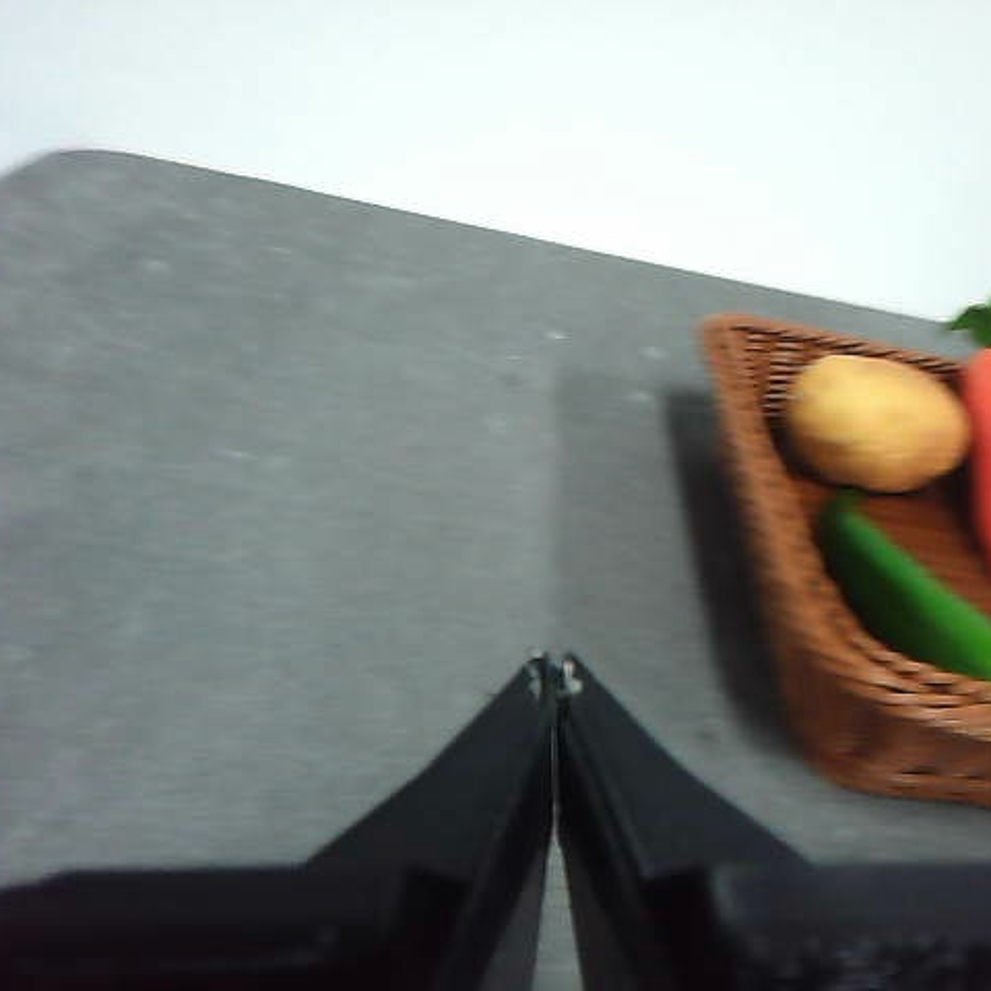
**From the point of view of a person staring straight into this camera, is the pepper at (930, 610) toward their right or left?**
left

**If the pepper at (930, 610) were pushed to the left in the image, would it end up nearer the photo's centre?**
yes

